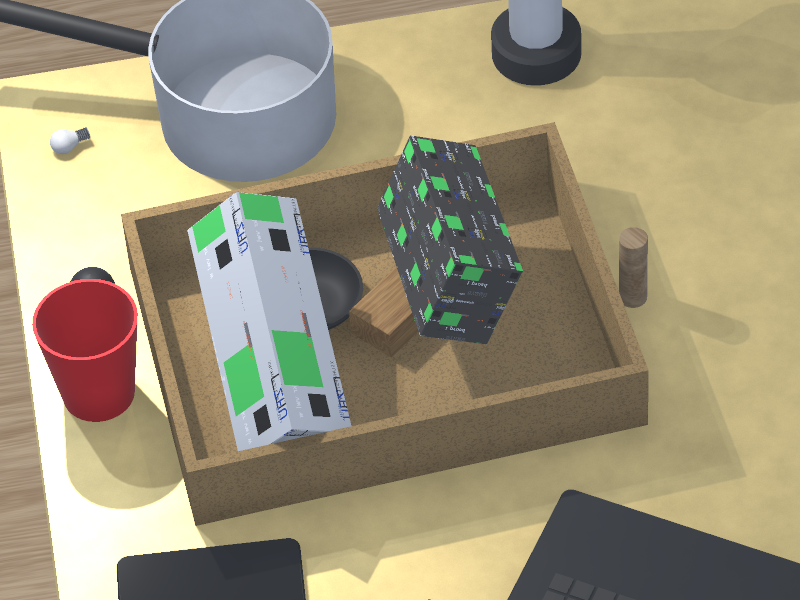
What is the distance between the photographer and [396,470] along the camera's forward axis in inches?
113.58

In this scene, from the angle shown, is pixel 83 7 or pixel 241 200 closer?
pixel 241 200

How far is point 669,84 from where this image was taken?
125.30 inches

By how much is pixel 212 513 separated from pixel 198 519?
0.013m

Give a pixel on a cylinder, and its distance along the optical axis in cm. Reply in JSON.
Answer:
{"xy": [633, 267], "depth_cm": 296.5}

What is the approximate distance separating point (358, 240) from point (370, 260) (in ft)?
0.088

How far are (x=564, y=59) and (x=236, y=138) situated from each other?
0.325 m

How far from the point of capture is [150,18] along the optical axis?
434.7cm

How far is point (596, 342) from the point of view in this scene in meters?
2.981

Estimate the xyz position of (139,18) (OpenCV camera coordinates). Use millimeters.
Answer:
(-335, -362, 4348)

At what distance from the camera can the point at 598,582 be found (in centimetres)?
280.3

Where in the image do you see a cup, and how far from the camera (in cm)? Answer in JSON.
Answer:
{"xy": [90, 346], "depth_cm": 297.4}

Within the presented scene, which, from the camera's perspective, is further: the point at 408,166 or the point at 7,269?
the point at 7,269

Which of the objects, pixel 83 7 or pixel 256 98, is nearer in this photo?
pixel 256 98

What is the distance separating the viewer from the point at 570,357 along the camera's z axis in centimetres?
297.1

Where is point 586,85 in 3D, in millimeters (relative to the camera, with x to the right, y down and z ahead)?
(176, -202, 3187)

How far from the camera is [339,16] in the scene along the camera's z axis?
433.2cm

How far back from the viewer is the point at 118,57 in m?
4.304

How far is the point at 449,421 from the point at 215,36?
543mm
